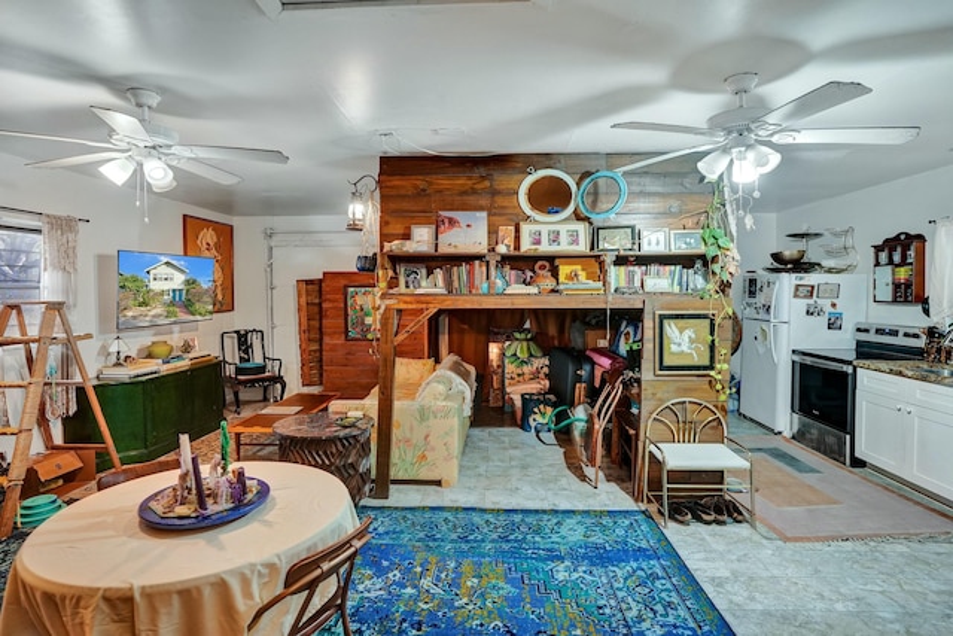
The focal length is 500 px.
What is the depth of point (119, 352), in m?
4.68
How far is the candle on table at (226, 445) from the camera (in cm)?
205.1
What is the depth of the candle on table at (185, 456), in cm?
192.8
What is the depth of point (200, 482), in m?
1.87
